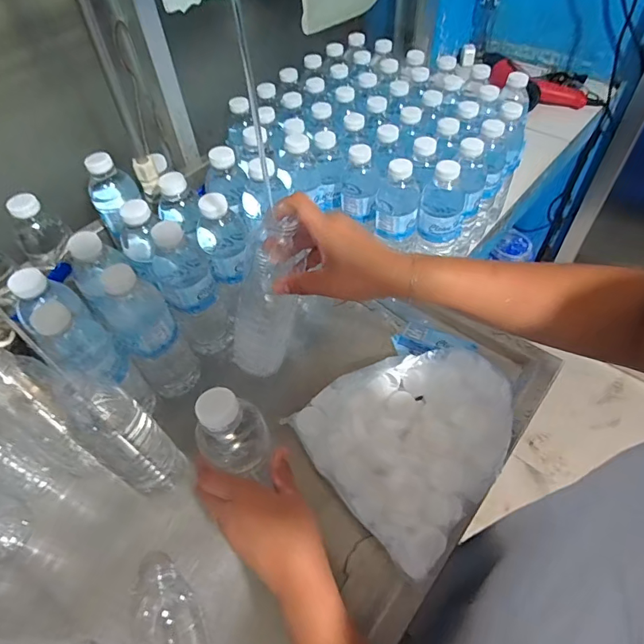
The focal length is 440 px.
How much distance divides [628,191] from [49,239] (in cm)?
203.0

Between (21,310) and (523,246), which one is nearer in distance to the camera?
(21,310)

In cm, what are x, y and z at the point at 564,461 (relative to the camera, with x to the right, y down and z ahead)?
(73.1, 42.0, 133.5)

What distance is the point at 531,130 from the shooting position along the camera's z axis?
96.6 cm

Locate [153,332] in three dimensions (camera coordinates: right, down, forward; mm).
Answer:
(-178, 11, 467)

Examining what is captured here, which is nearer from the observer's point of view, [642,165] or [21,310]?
[21,310]

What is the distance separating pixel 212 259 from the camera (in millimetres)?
524

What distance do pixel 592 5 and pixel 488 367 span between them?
105.8 centimetres

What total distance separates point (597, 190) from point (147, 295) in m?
1.370

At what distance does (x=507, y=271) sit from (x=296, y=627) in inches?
13.00

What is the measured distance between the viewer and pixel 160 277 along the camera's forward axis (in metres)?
0.515

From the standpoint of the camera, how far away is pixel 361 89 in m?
0.742

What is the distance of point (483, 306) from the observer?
1.283 ft

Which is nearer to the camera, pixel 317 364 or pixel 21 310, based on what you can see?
pixel 21 310

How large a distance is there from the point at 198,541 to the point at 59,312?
277mm

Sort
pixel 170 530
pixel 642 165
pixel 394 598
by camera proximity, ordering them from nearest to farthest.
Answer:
pixel 394 598 → pixel 170 530 → pixel 642 165

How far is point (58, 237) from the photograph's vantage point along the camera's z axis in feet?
1.798

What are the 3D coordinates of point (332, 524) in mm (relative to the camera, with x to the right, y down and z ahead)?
(12, 225, 492)

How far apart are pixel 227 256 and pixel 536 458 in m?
1.214

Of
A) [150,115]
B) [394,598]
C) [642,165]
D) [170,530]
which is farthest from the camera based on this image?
[642,165]

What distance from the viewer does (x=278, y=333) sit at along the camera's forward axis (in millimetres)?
607

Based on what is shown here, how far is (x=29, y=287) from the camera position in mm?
428

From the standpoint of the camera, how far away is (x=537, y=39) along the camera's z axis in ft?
3.668
